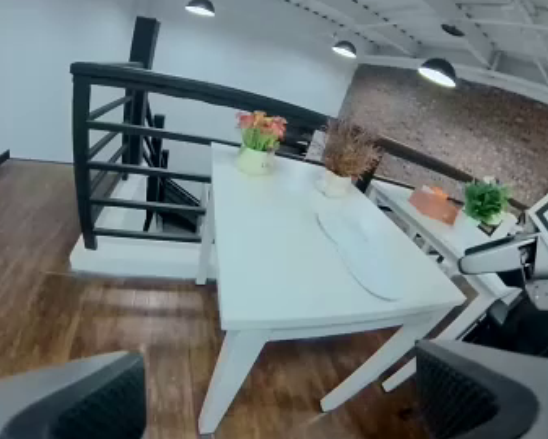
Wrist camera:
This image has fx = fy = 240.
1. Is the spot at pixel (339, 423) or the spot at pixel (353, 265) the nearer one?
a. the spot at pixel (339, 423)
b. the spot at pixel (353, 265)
b.
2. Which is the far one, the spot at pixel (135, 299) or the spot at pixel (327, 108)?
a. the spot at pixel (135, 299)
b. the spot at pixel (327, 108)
b.
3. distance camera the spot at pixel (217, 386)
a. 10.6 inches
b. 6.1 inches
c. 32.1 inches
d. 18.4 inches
d.
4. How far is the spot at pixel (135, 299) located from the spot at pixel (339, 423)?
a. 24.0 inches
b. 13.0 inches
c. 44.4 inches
c.
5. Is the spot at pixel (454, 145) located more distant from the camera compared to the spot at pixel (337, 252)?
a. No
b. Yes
b.
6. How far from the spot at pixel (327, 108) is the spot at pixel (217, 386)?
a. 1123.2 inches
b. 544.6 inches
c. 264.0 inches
c.
